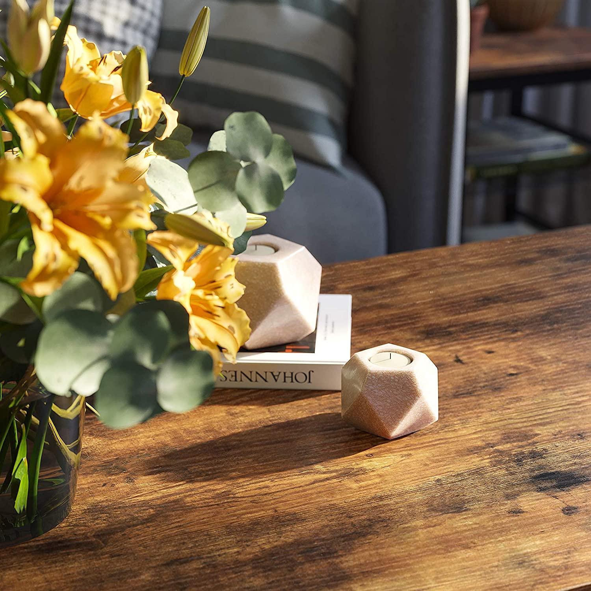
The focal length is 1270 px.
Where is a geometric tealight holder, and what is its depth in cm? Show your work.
Pixel: (278, 290)
Opposite edges: (274, 236), (283, 342)
Span in pixels = sqrt((283 - 274)^2 + (342 - 236)^2) = 106 px
Physical span ≈ 10.5 cm
Distance = focal length * physical span / span in pixels = 1270 * 10.5 / 106 = 125.8 cm
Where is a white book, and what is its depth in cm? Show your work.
Pixel: (300, 355)
Opposite edges: (218, 387), (350, 329)
Span in pixels = sqrt((350 - 218)^2 + (387 - 329)^2) = 144 px
Physical span ≈ 13.9 cm
Distance = focal length * physical span / span in pixels = 1270 * 13.9 / 144 = 122.6 cm
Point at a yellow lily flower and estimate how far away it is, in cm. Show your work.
Pixel: (204, 293)
Opposite edges: (172, 231), (235, 359)
Span in pixels = sqrt((235 - 172)^2 + (359 - 231)^2) = 143 px
Physical span ≈ 10.2 cm
Distance = focal length * physical span / span in pixels = 1270 * 10.2 / 143 = 90.6 cm
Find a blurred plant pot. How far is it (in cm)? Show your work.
Pixel: (477, 26)
Opposite edges: (472, 52), (481, 5)
Span in pixels = sqrt((481 - 472)^2 + (52 - 5)^2) = 48 px
Physical span ≈ 9.7 cm
Distance = focal length * physical span / span in pixels = 1270 * 9.7 / 48 = 256.6 cm
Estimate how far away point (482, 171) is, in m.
2.69
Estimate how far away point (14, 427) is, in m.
0.96
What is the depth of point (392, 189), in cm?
219.2
